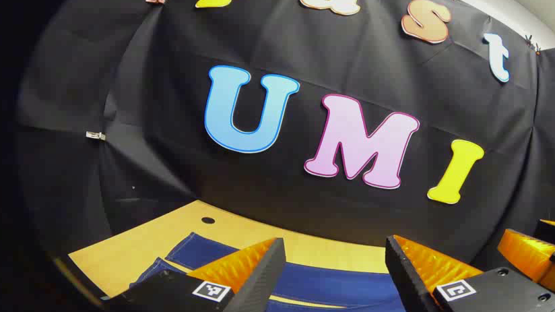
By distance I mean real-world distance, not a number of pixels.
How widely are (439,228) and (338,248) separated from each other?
45.2 centimetres

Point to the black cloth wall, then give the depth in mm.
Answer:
(337,63), 634 mm

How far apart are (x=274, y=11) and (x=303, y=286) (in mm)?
1015

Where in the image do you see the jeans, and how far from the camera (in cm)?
(337, 300), 44.5 cm

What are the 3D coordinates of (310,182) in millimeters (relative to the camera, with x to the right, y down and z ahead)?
(116, 107, 757)

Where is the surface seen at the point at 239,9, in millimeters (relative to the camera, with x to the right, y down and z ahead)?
(-196, -622, 650)

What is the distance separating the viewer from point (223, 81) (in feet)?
2.38

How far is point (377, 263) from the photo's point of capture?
64.5 cm

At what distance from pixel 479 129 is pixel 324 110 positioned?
0.62 meters

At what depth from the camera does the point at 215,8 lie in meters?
0.67

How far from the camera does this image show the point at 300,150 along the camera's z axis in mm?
730

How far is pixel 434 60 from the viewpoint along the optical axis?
1.811ft

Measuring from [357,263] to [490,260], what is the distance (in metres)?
0.67

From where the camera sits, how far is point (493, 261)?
47.4 centimetres

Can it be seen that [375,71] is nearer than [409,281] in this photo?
No

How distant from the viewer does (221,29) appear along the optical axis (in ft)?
2.24

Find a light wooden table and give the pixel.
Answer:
(127,248)

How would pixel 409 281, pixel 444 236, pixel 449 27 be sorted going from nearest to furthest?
1. pixel 409 281
2. pixel 449 27
3. pixel 444 236

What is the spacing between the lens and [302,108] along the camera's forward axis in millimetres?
692

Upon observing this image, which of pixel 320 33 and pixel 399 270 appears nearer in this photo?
pixel 399 270
